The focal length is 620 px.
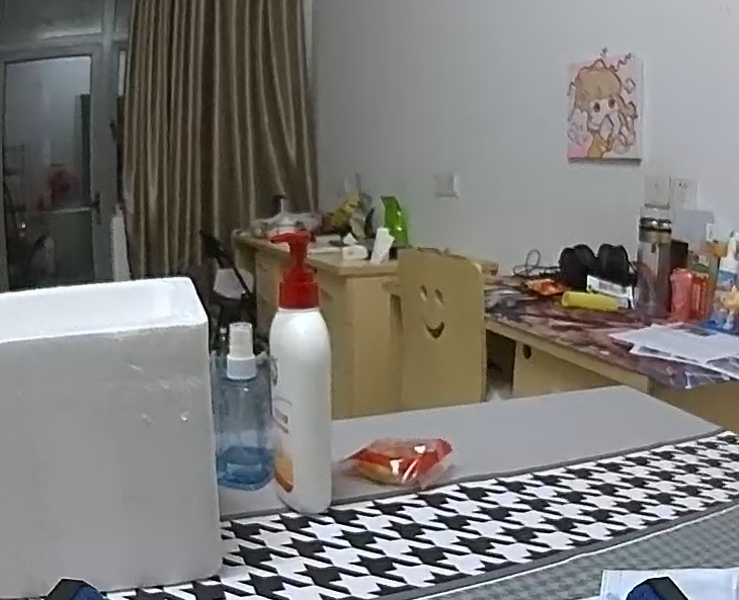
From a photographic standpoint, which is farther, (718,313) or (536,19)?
(536,19)

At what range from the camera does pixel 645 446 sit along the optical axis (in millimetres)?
555

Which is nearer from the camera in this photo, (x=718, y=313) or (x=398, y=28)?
(x=718, y=313)

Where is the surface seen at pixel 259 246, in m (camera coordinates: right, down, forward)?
(-0.539, -0.271, 3.051)

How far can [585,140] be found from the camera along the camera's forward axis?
1688 millimetres

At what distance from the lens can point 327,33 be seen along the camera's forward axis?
11.849 feet

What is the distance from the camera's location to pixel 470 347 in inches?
48.47

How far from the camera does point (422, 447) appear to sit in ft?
1.59

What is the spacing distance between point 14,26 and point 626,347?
12.951ft

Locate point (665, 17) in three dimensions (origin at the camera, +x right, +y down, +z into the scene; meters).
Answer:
(0.743, -0.751, 1.355)

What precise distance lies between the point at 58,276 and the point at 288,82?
188.7 cm

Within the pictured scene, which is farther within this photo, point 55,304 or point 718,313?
point 718,313

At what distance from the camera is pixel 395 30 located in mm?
2784

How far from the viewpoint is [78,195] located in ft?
11.74

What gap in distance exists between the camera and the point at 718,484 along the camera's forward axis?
470 mm

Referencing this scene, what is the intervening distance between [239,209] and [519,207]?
222.8 centimetres

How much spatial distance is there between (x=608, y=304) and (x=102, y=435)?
1.17 m

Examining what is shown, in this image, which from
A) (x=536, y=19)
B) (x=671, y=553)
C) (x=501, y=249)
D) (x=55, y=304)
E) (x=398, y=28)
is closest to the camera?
(x=671, y=553)

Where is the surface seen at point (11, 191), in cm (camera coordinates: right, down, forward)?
(-220.3, -75.3, 340.0)

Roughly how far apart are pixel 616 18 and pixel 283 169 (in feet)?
8.70

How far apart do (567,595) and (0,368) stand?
344 mm

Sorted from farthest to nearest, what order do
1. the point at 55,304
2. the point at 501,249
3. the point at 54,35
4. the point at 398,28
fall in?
the point at 54,35 > the point at 398,28 > the point at 501,249 > the point at 55,304

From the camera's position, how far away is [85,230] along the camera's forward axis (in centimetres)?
362.0
